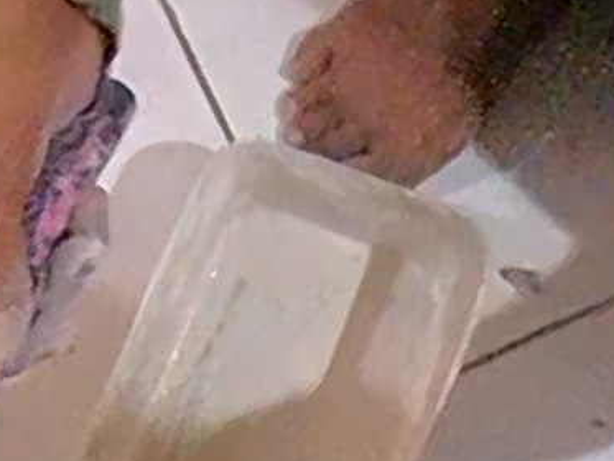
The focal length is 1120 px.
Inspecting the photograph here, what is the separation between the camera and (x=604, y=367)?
577mm

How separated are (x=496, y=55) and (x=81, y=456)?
11.22 inches

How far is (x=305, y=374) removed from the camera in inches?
22.14

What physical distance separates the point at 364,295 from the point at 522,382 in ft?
0.298

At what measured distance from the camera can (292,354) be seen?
0.565m

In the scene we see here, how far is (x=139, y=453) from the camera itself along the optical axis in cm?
54.8

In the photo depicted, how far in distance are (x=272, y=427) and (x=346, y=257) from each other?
9.3 centimetres

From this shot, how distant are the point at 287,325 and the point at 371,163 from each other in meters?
0.091

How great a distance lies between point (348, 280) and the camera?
0.571m

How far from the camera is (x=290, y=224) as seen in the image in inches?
22.53

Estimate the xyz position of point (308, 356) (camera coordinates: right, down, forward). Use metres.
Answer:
(0.001, 0.063, 0.564)

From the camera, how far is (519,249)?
0.575 meters

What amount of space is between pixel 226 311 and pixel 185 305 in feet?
0.070

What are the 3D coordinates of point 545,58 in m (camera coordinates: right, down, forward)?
(0.118, -0.085, 0.568)

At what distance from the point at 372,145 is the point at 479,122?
0.055m

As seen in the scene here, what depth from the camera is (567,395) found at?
1.880ft

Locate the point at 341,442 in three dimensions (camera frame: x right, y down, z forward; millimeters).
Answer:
(17, 104, 551)

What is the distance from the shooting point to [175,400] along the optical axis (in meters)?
0.557
